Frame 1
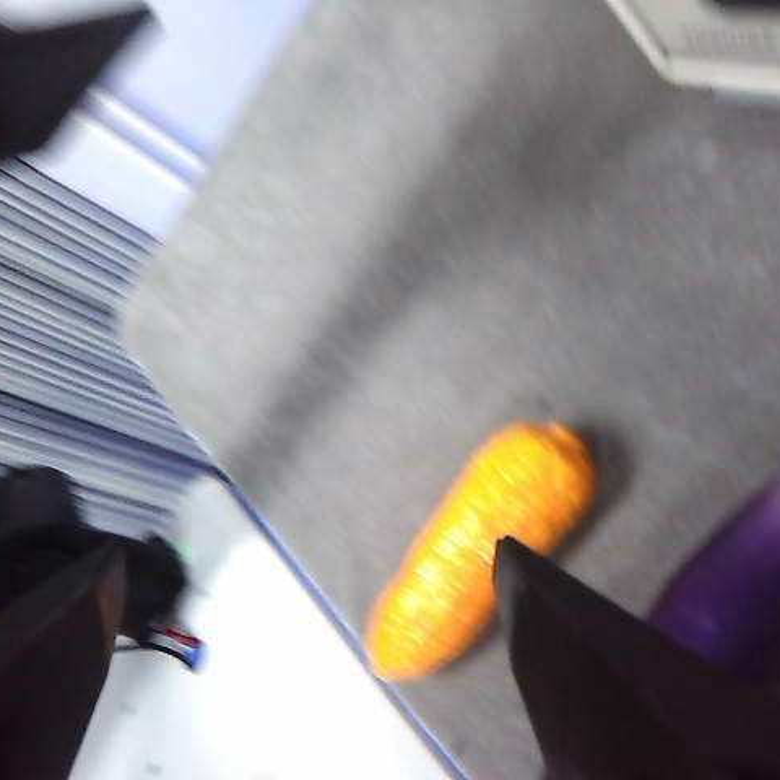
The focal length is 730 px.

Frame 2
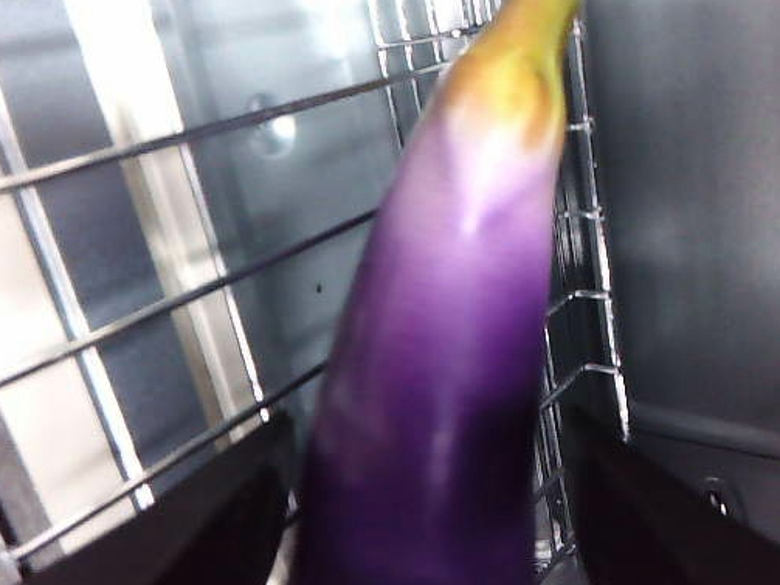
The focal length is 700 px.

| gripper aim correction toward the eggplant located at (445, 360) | 0.1 inches right / 0.9 inches up |
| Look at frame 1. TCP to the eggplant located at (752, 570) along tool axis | 4.1 inches |
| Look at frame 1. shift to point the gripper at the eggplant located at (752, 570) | 5.9 inches right / 2.9 inches down |
